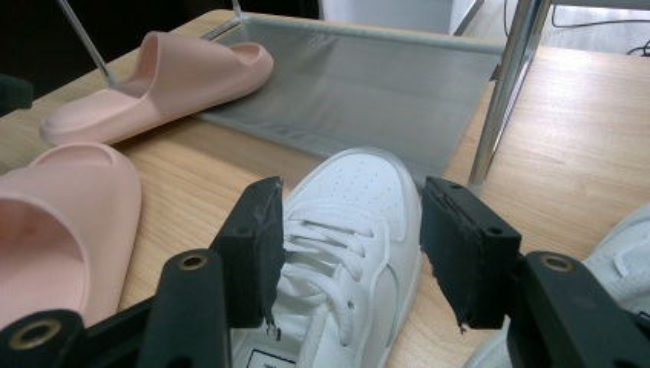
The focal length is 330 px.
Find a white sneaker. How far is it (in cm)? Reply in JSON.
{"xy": [350, 270], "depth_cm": 14.1}
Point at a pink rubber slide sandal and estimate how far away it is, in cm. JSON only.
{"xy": [195, 72], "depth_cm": 36.6}
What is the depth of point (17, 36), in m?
0.942
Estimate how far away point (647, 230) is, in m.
0.146
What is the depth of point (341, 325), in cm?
11.6
